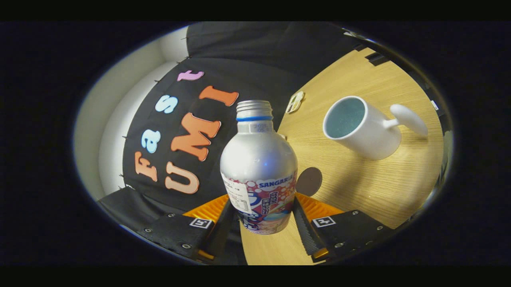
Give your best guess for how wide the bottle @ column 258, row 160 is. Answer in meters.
0.058 m
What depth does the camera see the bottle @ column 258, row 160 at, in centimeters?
8.4 cm
